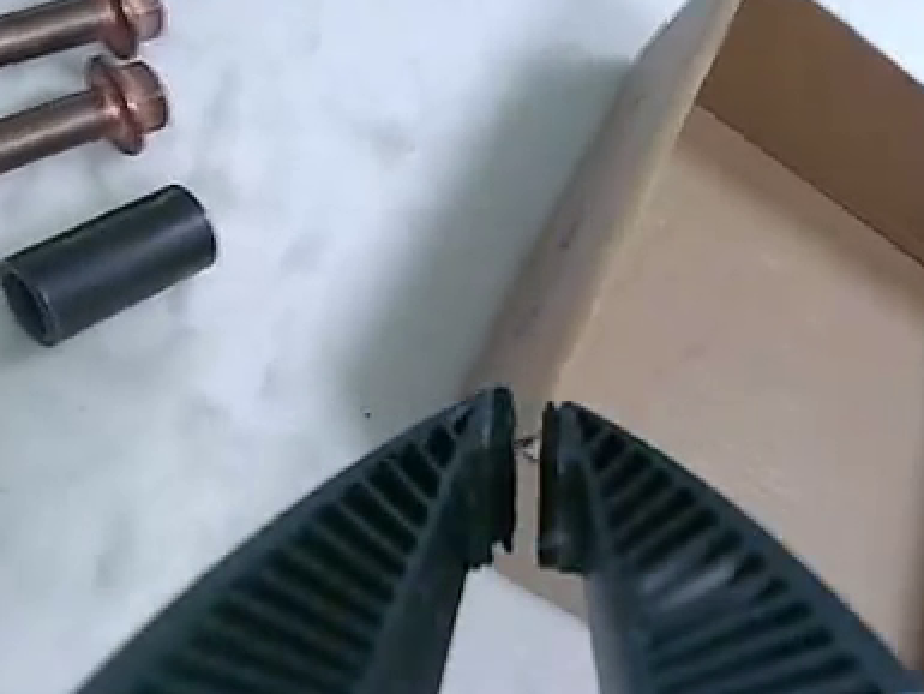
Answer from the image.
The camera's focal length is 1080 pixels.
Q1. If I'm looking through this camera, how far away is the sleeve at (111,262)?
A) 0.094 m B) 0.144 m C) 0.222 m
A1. C)

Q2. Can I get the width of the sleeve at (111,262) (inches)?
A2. 0.8 in

